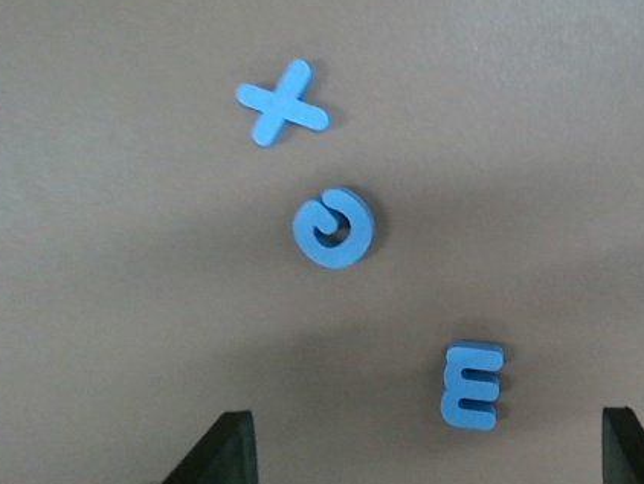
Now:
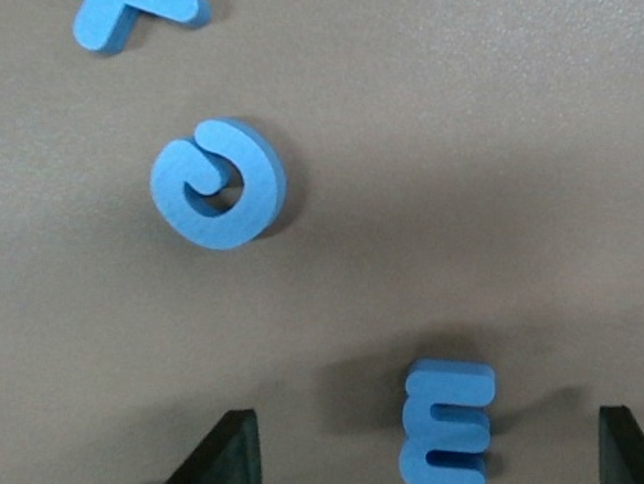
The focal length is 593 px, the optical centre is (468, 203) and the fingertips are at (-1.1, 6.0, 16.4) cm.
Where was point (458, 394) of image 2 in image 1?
[479, 363]
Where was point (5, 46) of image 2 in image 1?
[208, 140]
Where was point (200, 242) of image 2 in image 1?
[322, 263]
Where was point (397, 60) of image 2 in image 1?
[446, 150]
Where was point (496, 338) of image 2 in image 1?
[505, 328]
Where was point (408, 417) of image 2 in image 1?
[447, 376]
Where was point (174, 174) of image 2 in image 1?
[308, 221]
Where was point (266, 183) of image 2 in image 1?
[364, 228]
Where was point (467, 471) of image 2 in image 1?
[484, 413]
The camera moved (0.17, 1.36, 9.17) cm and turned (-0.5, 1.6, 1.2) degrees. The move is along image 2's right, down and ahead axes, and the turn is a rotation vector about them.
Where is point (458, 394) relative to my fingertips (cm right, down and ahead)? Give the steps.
In image 1: (479, 363)
Lens distortion: small
Corrected for the turn = (479, 363) rotated by (0.5, -1.6, -1.2) degrees = (466, 357)
Shift in y = 357 - 394 = -37 px
Pixels from centre = 357 - 203 = 154 px
Depth = (focal length * move down - pixels from centre * move ahead) / shift = (593 * 1.36 - 154 * 9.17) / (-37) = (806.48 - 1412.18) / (-37) = -605.7 / (-37) = 16.4 cm
Right of the camera = (x - centre x) * depth / focal length = (458 - 468) * 16.4 / 593 = -0.3 cm
Down from the camera = (y - centre y) * depth / focal length = (394 - 203) * 16.4 / 593 = 5.3 cm
From the fingertips = (right, down, depth) - fingertips = (-0.3, 5.3, 16.4) - (-1.1, 6.0, 16.4) = (0.8, -0.7, 0.0) cm
Is that point where the fingertips would close? yes
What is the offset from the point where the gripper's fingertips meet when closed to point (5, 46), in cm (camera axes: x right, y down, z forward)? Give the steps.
In image 1: (208, 140)
Lens distortion: small
Corrected for the turn = (208, 140) rotated by (0.5, -1.6, -1.2) degrees = (186, 140)
Shift in x = 186 - 5 = 181 px
Pixels from centre = 186 - 468 = -282 px
Depth = (focal length * move right - pixels from centre * move ahead) / shift = (593 * 0.17 - (-282) * 9.17) / 181 = (100.81 - (-2585.94)) / 181 = 2686.75 / 181 = 14.8 cm
Right of the camera ~ -11.7 cm
Down from the camera ~ -4.0 cm
From the fingertips = (right, down, depth) - fingertips = (-11.7, -4.0, 14.8) - (-1.1, 6.0, 16.4) = (-10.6, -10.0, -1.6) cm
Is that point where the fingertips would close? no
